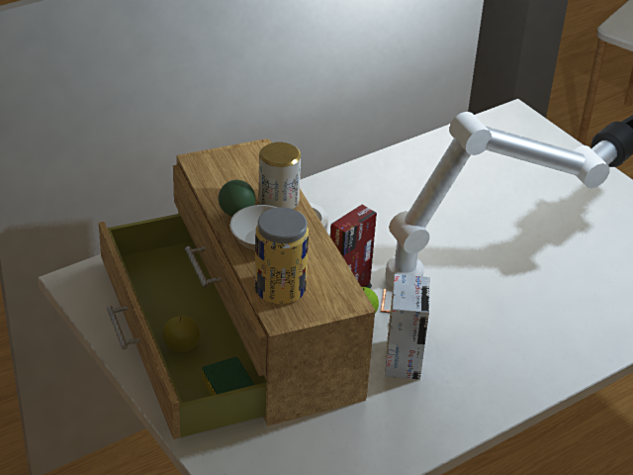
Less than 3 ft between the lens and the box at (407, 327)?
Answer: No
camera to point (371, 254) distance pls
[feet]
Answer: Its depth is about 8.0 ft.
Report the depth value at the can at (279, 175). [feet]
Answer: Looks like 7.3 ft.
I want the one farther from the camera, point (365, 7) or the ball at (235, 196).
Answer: Point (365, 7) is deeper.
